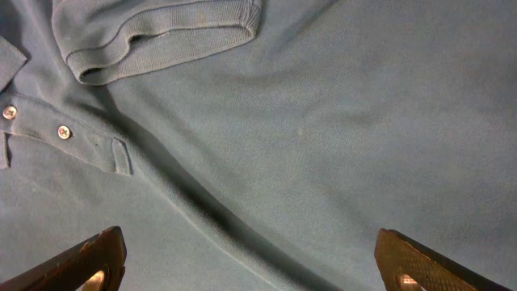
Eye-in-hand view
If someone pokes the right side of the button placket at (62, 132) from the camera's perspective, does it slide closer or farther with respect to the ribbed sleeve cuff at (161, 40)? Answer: Farther.
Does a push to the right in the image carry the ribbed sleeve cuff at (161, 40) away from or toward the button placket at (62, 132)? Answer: Away from.
